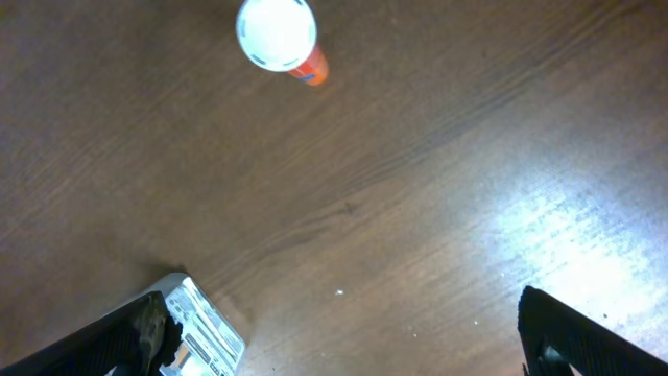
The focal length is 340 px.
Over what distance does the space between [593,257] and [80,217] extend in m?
0.483

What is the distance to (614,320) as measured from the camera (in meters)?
0.316

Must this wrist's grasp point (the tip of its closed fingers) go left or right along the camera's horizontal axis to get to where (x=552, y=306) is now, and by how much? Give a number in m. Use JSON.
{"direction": "right", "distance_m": 0.052}

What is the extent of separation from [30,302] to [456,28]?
0.490 m

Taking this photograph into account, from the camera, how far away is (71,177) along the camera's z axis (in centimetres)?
31.7

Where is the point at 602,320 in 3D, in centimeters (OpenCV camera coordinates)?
(25.7, 12.6, 31.7)

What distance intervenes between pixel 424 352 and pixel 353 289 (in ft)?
0.323

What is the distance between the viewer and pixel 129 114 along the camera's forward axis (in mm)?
300

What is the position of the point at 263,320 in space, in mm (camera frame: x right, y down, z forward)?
(-68, 133, 339)

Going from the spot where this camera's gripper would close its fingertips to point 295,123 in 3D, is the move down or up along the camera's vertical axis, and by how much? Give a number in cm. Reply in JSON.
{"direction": "up", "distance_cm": 8.9}

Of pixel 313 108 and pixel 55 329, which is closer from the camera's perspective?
pixel 313 108

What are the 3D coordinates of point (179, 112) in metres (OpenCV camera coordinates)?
(-0.134, -0.066, 0.297)

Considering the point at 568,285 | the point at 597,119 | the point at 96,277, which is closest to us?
the point at 597,119

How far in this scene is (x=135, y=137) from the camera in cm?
30.5

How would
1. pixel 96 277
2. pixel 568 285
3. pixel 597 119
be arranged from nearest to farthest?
1. pixel 597 119
2. pixel 568 285
3. pixel 96 277

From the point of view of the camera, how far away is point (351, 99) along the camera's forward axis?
11.26 inches

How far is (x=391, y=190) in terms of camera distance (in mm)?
301

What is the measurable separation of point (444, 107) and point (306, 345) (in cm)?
26.3

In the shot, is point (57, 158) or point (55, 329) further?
point (55, 329)

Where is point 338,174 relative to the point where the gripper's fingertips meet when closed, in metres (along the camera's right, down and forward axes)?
(0.007, -0.045, 0.206)

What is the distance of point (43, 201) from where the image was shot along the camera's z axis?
0.325 m

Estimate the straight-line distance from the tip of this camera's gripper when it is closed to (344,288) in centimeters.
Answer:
23.9

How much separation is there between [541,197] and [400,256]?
133 millimetres

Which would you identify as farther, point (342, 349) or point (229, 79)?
point (342, 349)

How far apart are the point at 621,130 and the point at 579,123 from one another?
3.4cm

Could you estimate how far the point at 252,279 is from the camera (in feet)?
1.080

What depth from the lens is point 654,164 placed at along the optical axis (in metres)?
0.283
